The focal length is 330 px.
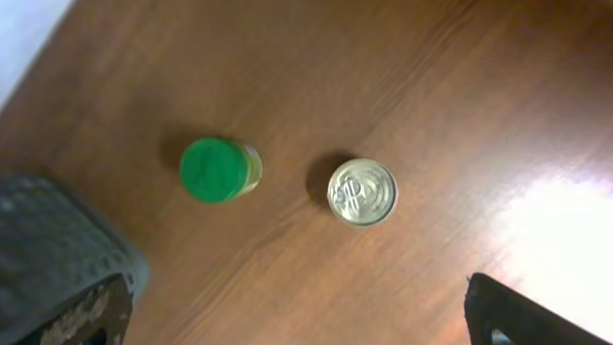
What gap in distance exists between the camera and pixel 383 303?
395mm

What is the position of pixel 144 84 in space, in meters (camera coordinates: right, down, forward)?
(-0.213, -0.116, 0.423)

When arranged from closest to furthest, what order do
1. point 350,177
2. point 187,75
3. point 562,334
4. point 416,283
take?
point 562,334
point 350,177
point 416,283
point 187,75

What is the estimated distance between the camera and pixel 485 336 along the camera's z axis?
0.09 metres

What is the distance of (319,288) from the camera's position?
40.5 centimetres

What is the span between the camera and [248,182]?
13.61 inches

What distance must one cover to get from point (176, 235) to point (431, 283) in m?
0.33

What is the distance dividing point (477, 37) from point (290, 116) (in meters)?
0.23

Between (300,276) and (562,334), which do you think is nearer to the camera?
(562,334)

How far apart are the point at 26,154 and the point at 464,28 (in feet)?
1.97

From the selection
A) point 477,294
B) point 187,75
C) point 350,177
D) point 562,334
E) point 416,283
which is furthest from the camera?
point 187,75

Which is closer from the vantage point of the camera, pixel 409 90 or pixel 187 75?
pixel 409 90

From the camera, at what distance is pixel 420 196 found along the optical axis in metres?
0.38

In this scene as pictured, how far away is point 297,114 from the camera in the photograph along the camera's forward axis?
398mm

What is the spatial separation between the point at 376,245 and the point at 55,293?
327mm

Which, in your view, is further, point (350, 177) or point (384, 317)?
point (384, 317)

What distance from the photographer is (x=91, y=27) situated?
0.43m

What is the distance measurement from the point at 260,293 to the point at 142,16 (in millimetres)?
392

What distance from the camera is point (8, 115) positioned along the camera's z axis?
0.45 metres

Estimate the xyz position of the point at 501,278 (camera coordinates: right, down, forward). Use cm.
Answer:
(22.4, 12.2, 37.6)

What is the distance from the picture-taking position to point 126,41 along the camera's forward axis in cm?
42.3

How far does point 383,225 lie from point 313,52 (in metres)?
0.22

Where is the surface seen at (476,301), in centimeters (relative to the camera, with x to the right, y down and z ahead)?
(4.7, 3.6, 9.0)
